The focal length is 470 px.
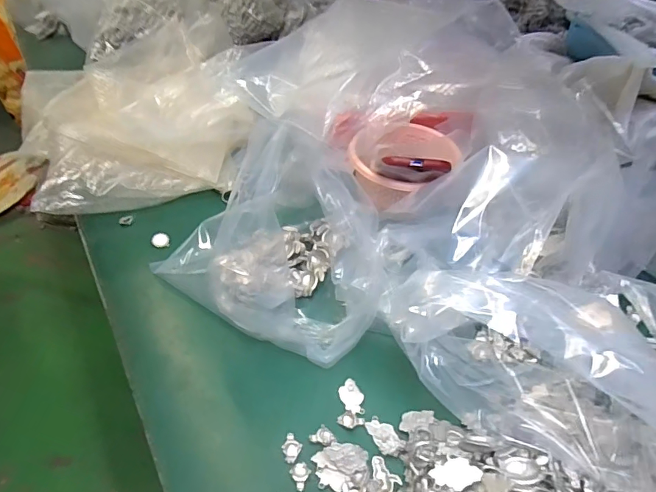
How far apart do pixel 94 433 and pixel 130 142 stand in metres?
0.793

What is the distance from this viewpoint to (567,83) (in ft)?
2.462

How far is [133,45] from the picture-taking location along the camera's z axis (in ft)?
2.926

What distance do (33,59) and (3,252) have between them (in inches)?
30.15

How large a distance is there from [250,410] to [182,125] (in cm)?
45.5

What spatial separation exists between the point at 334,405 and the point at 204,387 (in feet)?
0.433

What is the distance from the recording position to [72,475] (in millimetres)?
1021

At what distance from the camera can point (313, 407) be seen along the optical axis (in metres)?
0.454

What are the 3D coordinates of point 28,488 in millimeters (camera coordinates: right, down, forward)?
(-668, 540, 984)

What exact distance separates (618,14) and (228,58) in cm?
61.2

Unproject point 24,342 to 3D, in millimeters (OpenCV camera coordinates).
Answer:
(-806, 257, 1173)

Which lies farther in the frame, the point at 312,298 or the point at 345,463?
the point at 312,298

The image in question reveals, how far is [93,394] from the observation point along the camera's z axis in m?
1.089

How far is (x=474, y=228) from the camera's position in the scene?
566 millimetres

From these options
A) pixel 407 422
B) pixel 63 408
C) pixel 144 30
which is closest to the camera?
pixel 407 422

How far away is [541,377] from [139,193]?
51.8 centimetres

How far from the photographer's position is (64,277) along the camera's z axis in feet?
4.244

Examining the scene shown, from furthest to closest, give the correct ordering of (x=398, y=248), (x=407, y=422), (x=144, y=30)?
(x=144, y=30) → (x=398, y=248) → (x=407, y=422)

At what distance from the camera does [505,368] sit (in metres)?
0.420

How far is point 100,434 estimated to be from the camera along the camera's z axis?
1.070 m

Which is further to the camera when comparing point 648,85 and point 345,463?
point 648,85

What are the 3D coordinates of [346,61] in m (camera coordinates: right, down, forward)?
(0.023, -0.248, 0.634)
